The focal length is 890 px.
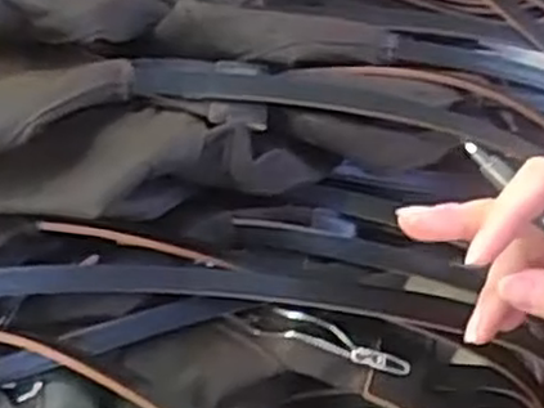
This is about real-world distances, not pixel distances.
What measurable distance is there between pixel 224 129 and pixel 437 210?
110mm

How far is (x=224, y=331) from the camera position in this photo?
40.8 centimetres

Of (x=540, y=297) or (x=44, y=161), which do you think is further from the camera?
(x=44, y=161)

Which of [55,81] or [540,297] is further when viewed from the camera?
[55,81]

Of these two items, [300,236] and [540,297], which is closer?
[540,297]

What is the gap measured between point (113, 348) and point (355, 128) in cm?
14.5

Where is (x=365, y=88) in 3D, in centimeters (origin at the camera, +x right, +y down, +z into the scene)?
(4.4, -5.4, 41.0)

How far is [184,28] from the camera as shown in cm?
42.1

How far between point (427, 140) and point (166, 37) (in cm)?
13.5

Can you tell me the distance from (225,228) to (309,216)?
4.1cm

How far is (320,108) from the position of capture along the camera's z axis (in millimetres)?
406

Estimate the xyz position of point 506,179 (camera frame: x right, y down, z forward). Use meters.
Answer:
(0.091, -0.009, 0.336)

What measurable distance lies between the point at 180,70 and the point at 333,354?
5.77 inches

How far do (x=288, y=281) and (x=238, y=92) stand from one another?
0.290 feet

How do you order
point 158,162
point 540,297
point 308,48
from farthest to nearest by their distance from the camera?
point 308,48
point 158,162
point 540,297

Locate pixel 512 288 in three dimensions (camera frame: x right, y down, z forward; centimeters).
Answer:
(9.0, 3.2, 32.6)

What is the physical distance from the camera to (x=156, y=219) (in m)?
0.414

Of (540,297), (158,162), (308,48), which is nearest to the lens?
(540,297)

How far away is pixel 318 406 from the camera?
43.0 centimetres

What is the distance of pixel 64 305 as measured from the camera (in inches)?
16.02

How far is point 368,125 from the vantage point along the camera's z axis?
1.345ft

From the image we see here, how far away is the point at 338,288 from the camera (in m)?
0.408

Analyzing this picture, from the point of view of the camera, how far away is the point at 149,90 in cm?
40.8
